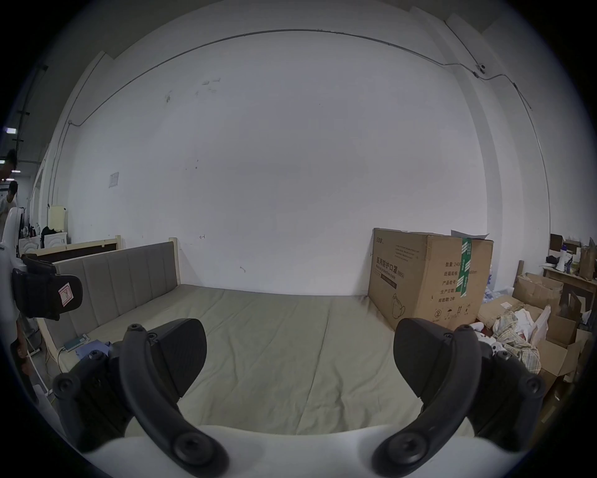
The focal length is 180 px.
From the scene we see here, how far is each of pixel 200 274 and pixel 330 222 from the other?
105.9cm

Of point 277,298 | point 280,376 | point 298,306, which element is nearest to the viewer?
point 280,376

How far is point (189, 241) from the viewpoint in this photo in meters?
1.205

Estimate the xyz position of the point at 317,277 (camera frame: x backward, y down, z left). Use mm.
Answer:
(-1216, 269, -130)

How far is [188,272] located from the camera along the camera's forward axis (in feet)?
4.029

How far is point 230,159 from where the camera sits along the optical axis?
114.5 cm

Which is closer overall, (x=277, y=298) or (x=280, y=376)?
(x=280, y=376)

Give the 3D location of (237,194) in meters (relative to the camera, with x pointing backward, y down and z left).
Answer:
(-1.169, -0.318, 0.429)

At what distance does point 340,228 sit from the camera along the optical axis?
1183mm

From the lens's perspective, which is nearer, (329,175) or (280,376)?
(280,376)

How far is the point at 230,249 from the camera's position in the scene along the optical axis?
1.206 meters

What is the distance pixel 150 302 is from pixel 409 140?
7.223ft

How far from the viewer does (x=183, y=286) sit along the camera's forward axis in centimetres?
117.0

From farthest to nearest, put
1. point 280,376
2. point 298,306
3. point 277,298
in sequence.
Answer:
point 277,298
point 298,306
point 280,376

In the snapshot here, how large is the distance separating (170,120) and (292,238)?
157.1cm

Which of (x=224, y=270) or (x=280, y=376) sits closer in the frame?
(x=280, y=376)

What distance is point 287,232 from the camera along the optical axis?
3.905 feet

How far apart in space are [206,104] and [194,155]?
1.651ft

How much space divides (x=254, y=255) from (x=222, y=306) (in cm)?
41.3

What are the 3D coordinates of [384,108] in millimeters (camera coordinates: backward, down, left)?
(-1075, -1076, -703)

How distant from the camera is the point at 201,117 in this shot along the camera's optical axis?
3.624ft

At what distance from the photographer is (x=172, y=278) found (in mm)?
1115

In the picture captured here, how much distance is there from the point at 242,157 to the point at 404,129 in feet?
4.265
